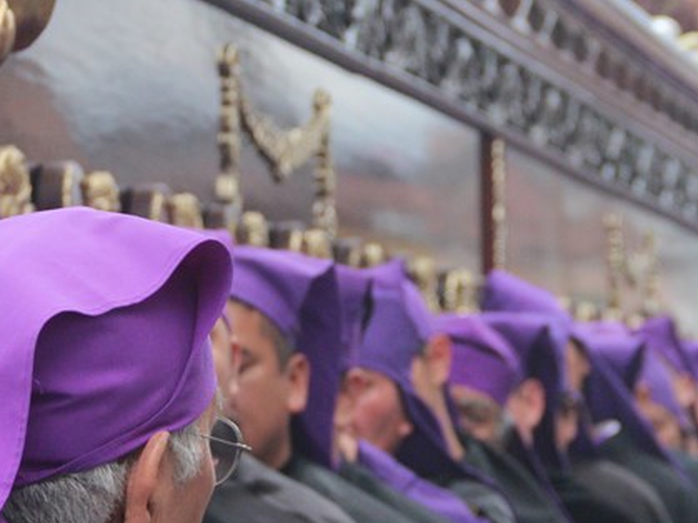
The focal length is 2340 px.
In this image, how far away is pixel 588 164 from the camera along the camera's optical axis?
9486mm

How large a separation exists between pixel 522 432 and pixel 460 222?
5.75 ft

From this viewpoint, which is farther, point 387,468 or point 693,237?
point 693,237

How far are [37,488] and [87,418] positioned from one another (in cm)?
8

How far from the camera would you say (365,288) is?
15.4 ft

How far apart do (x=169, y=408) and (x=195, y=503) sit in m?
0.15

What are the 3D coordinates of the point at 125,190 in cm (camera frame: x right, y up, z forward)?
(-44, 14, 468)

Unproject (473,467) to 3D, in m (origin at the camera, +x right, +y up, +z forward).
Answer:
(0.29, -0.48, 5.43)

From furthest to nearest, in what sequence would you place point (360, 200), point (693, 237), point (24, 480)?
point (693, 237)
point (360, 200)
point (24, 480)

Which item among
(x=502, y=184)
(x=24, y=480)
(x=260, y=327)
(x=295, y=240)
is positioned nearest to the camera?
(x=24, y=480)

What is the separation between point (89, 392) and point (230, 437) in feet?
0.86

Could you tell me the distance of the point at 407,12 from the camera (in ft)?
22.7

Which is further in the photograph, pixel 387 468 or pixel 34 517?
pixel 387 468

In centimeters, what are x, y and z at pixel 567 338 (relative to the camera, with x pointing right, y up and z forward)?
(60, -21, 639)

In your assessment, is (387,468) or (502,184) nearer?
(387,468)

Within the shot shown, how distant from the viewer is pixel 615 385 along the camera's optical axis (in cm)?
696

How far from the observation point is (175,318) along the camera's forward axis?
218cm

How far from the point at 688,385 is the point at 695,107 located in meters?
3.34

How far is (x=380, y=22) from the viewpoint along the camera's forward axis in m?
6.67

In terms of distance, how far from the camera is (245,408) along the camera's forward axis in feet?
13.6

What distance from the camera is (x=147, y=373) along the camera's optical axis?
214 cm

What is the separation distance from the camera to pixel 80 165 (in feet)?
15.0

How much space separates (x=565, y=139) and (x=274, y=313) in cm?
502
